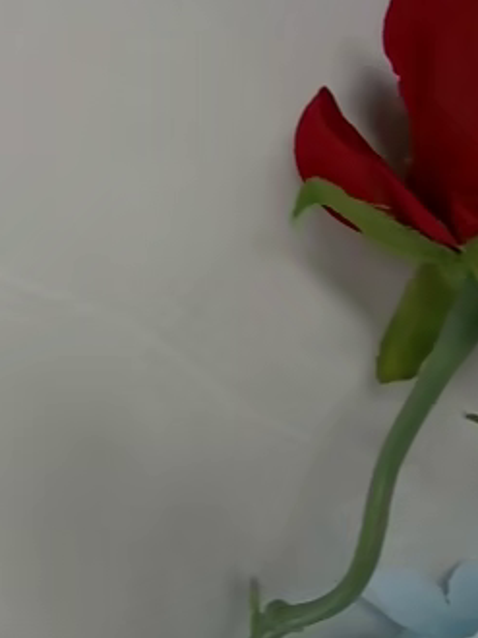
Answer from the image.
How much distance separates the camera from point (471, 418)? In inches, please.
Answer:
About 7.0 inches
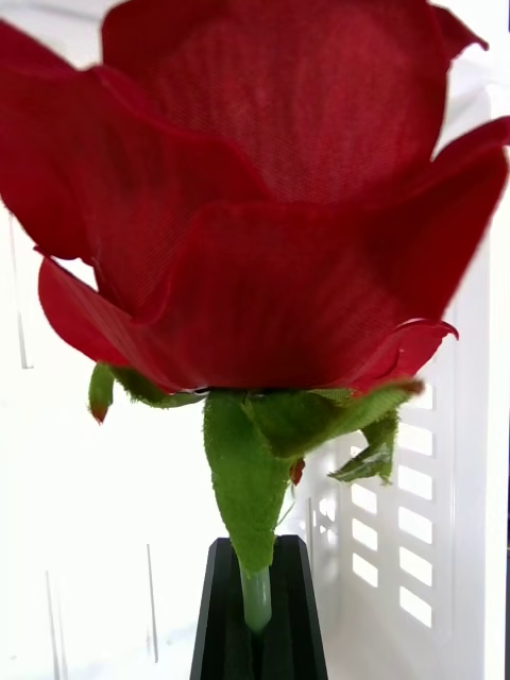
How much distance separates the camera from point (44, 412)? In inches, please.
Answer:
About 8.0 inches
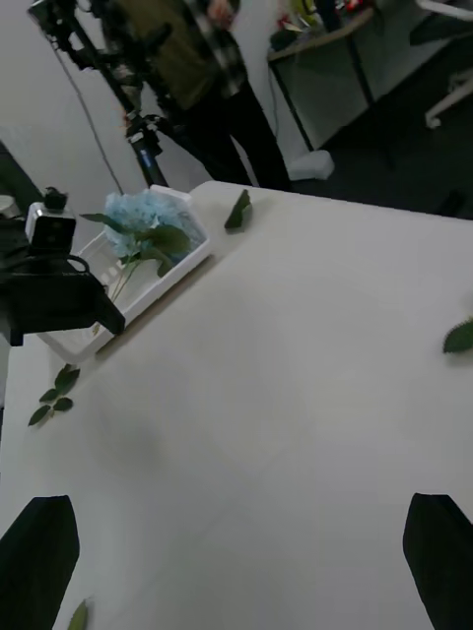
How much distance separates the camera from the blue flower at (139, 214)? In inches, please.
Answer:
About 30.7 inches
